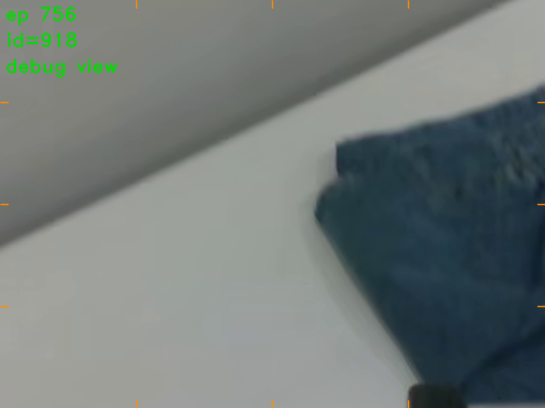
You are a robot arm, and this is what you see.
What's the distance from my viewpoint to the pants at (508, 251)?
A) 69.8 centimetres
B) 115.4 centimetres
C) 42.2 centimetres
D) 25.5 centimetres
A
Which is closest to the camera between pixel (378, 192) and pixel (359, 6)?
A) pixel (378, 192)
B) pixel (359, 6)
A
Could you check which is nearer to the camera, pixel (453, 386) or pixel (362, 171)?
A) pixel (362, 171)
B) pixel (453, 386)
B
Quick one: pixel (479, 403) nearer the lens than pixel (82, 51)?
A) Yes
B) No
A
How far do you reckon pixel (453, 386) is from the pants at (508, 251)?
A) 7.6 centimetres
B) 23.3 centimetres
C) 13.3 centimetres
C
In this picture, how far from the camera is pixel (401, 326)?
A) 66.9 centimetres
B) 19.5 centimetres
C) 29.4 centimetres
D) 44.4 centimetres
A
